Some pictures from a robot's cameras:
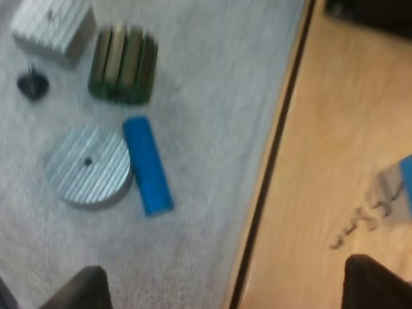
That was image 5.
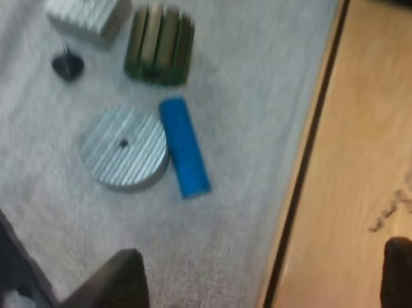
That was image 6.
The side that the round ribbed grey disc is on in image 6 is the left.
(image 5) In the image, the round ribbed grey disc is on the left.
